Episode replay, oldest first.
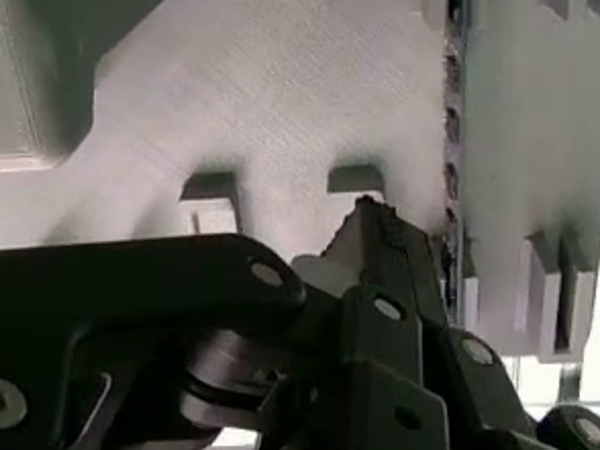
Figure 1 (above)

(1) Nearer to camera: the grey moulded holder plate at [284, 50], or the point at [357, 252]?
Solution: point at [357, 252]
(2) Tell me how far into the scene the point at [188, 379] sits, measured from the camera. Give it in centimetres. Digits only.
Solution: 11.1
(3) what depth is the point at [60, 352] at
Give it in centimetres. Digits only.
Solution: 8.6
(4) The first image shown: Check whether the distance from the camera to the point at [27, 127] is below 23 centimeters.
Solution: Yes.
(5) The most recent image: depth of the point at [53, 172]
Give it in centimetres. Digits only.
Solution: 26.6
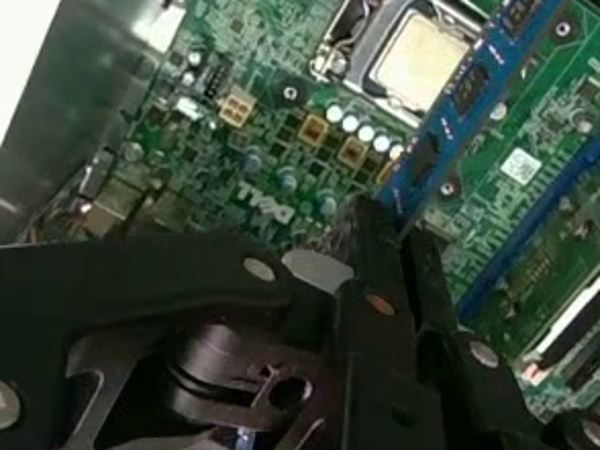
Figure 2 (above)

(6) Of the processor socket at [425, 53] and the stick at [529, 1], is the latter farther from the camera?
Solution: No.
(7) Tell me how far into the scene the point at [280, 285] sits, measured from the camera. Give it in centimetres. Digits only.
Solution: 11.9
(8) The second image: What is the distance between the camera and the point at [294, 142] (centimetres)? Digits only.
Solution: 33.6
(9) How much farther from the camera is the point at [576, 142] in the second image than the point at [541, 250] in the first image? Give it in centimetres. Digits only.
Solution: 6.3
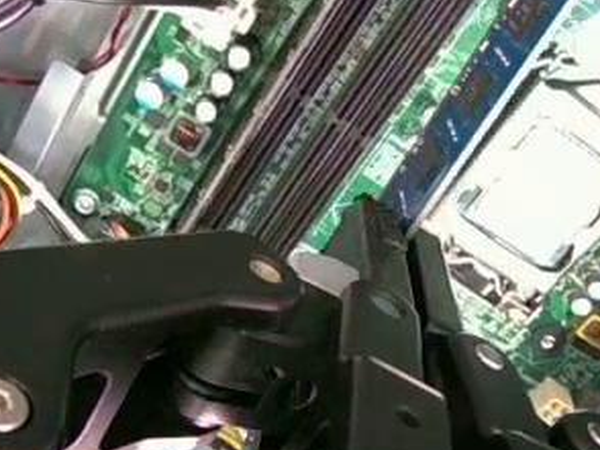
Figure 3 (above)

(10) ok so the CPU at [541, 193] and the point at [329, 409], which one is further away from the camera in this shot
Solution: CPU at [541, 193]
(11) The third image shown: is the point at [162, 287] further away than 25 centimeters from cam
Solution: No.
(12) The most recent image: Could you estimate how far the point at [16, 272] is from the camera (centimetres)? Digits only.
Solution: 9.2
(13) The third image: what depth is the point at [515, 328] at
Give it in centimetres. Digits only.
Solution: 26.2
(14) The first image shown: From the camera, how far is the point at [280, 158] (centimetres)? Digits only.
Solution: 25.9
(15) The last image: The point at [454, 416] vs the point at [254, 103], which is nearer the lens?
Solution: point at [454, 416]
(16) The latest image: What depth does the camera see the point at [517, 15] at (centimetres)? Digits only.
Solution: 17.5
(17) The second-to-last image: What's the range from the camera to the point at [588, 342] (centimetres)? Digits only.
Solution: 35.5
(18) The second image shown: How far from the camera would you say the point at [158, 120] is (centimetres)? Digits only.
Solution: 33.7
